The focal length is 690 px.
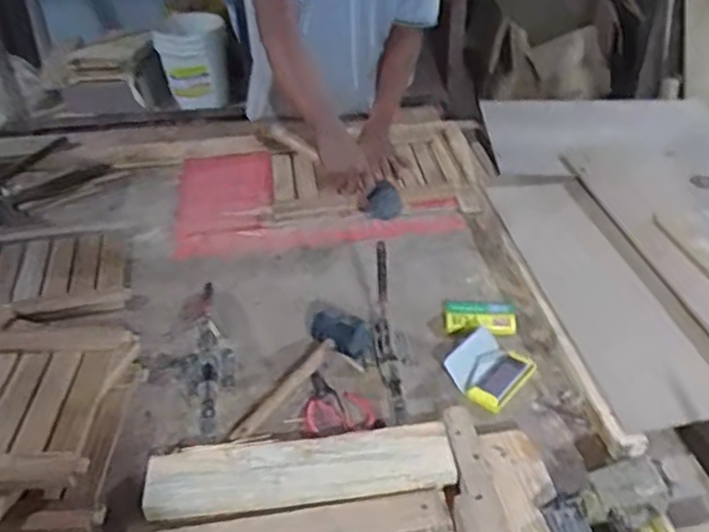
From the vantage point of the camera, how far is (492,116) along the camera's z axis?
1.674 m

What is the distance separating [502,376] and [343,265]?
38.2 centimetres

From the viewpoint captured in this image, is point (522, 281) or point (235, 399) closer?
point (235, 399)

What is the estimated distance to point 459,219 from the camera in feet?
4.993

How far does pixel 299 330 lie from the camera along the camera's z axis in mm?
1228

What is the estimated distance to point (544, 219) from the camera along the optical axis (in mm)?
1394

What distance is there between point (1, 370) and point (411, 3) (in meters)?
1.081

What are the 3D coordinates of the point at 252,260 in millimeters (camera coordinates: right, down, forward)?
(-198, -10, 1350)

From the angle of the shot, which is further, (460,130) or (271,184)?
(460,130)

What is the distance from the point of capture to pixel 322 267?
133.9 centimetres

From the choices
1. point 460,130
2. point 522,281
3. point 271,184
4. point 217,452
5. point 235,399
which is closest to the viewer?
point 217,452

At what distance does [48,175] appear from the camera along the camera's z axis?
149.5cm

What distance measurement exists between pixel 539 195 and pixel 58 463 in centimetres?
100.4

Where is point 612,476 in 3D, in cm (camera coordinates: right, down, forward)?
(33.0, 26.9, 87.8)

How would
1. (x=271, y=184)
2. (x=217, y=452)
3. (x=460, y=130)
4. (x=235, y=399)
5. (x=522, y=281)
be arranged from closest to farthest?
(x=217, y=452) → (x=235, y=399) → (x=522, y=281) → (x=271, y=184) → (x=460, y=130)

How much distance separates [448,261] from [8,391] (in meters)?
0.790

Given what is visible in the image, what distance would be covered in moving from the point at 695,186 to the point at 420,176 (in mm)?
577

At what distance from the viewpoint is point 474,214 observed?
150.7 cm

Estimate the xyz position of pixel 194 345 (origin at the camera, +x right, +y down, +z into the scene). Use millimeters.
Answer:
(-265, 131, 1145)

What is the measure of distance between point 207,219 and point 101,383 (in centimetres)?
47.4

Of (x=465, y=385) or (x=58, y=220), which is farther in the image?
(x=58, y=220)

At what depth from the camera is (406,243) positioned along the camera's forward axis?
4.585 ft

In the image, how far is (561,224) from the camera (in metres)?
1.379
